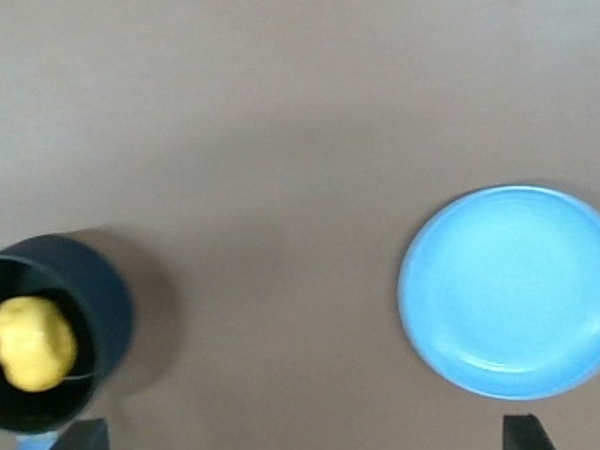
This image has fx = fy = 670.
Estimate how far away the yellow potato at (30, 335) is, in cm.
64.2
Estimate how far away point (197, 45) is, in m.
0.604
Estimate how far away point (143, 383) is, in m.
0.682
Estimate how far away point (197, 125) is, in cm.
61.9
